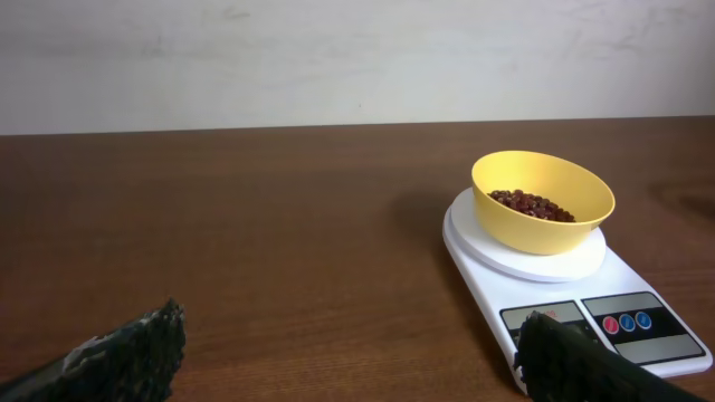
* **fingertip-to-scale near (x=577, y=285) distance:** 0.282 m.
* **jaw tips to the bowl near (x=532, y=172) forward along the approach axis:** 0.276 m.
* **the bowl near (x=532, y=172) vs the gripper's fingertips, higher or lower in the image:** Higher.
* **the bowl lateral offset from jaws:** Right by 0.179 m.
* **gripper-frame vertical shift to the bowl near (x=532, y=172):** Down by 0.064 m.
